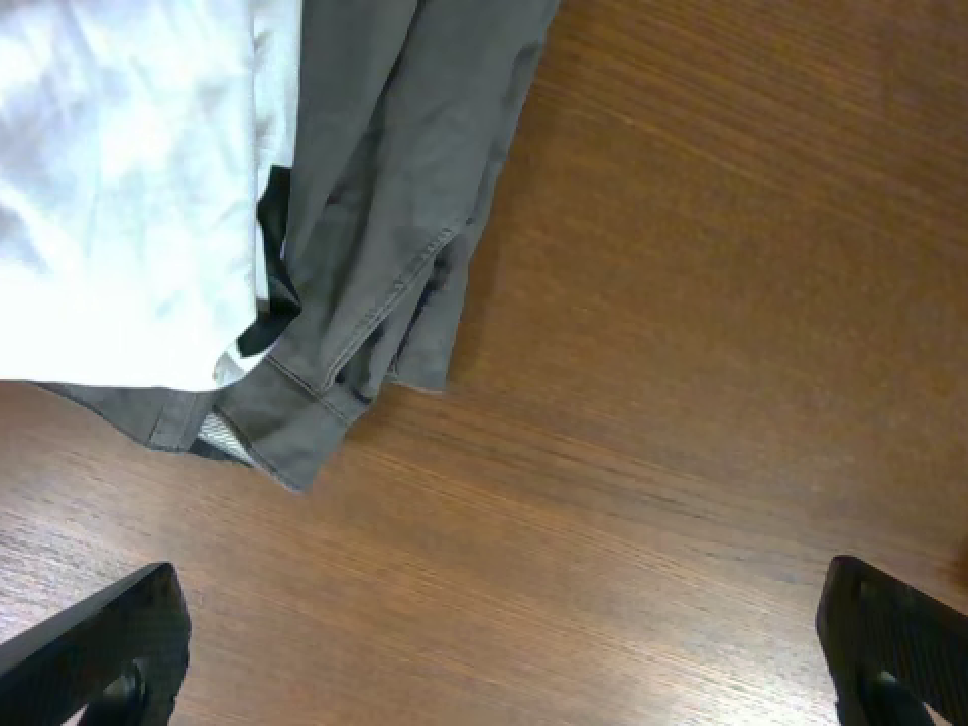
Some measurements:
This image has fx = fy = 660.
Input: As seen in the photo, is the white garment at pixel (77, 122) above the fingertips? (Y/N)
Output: Y
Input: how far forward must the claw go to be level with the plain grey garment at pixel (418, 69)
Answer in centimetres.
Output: About 19.7 cm
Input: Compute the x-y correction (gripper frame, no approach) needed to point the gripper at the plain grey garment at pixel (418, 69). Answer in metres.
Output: Left by 0.033 m / up by 0.064 m
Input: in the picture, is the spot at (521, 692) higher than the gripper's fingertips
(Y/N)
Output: N
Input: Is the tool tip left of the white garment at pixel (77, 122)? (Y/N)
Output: N
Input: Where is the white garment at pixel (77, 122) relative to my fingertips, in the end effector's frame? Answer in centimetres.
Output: Left by 13.4 cm / up by 5.1 cm / forward by 14.4 cm
